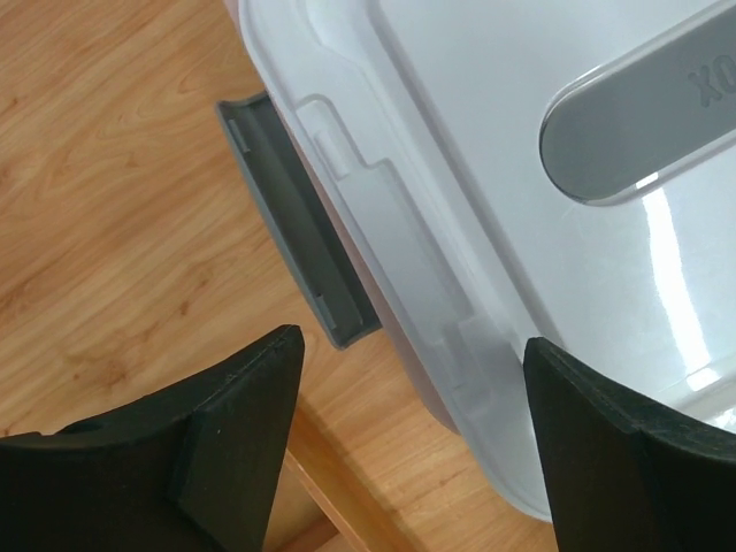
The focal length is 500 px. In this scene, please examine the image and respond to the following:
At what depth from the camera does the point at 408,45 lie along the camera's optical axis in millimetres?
152

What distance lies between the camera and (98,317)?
34.8 cm

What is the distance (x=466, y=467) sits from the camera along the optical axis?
317 millimetres

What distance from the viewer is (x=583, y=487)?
0.09 metres

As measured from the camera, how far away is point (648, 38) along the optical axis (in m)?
0.14

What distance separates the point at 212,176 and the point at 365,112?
20.4cm

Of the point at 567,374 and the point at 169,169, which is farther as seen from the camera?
the point at 169,169

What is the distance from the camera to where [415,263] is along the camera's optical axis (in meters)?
0.15

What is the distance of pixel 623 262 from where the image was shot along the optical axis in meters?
0.15

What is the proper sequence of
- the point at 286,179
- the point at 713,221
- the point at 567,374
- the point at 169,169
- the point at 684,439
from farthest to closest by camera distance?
1. the point at 169,169
2. the point at 286,179
3. the point at 713,221
4. the point at 567,374
5. the point at 684,439

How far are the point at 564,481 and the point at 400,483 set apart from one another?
239 mm

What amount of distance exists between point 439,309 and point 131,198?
0.866 feet

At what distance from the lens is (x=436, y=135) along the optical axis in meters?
0.15

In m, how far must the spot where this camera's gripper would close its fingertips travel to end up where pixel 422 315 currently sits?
0.009

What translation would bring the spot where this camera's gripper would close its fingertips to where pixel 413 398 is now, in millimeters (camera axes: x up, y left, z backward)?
(-59, -17, -170)

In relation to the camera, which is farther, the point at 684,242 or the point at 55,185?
the point at 55,185

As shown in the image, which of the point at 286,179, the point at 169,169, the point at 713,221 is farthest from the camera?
the point at 169,169

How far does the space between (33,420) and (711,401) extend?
1.330 feet

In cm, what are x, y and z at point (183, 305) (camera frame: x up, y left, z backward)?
(-1.9, 12.0, -33.8)

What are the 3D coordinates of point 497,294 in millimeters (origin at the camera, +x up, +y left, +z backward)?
(-6, -40, -150)

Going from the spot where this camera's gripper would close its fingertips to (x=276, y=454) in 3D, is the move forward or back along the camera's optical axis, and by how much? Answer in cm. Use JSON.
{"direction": "back", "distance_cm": 2.0}

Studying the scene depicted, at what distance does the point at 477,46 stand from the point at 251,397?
0.393 ft

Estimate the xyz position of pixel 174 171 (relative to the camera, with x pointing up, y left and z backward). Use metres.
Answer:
(0.067, 0.123, -0.331)

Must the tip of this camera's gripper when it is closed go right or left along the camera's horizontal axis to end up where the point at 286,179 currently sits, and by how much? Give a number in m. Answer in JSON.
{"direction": "left", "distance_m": 0.043}

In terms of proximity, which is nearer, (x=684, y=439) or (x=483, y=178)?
(x=684, y=439)

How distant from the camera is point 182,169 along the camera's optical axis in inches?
13.01

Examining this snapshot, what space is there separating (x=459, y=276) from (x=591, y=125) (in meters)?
0.06
